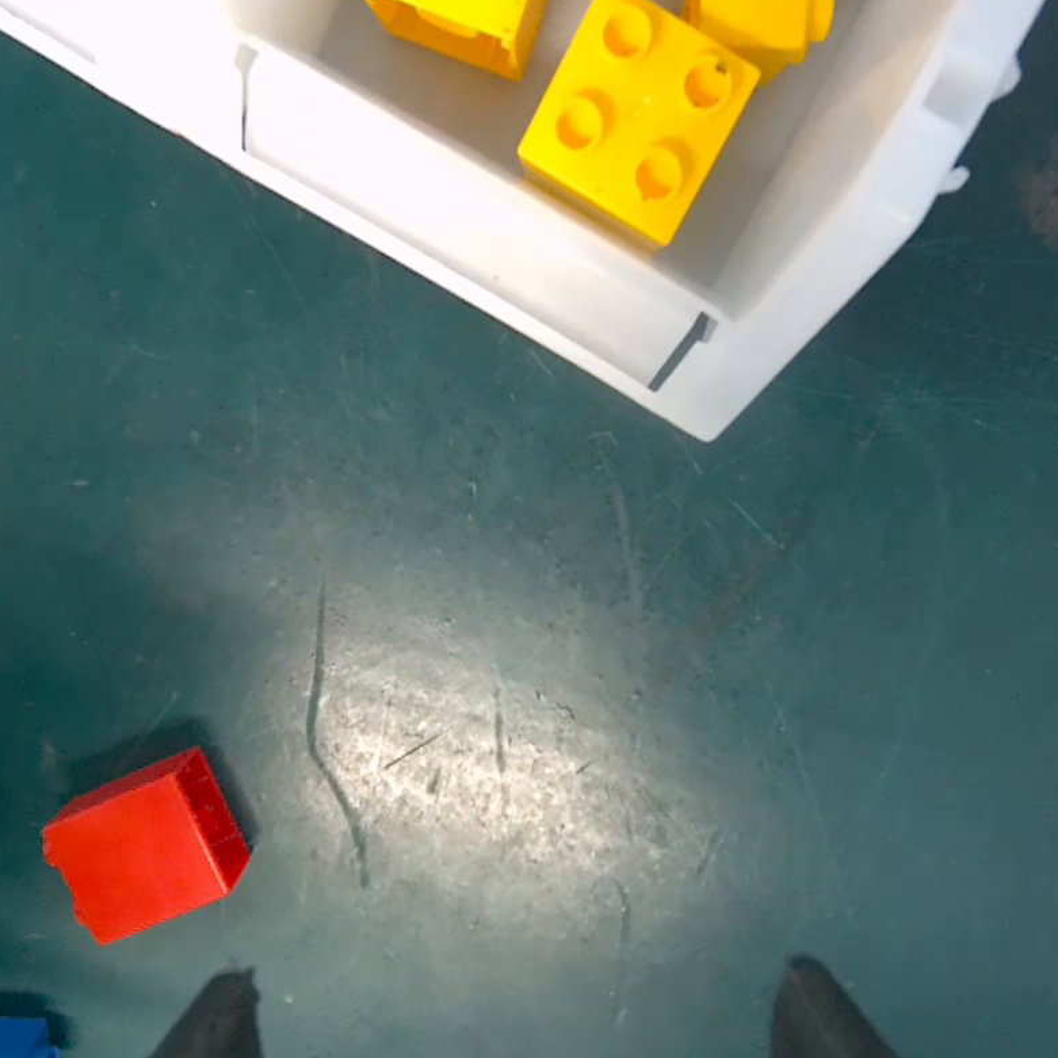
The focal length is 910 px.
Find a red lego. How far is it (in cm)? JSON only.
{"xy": [146, 847], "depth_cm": 22.3}
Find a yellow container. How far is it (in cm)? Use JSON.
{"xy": [877, 214], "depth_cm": 12.9}
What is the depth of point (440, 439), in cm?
21.6
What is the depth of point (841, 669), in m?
0.22
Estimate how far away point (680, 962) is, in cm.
23.4
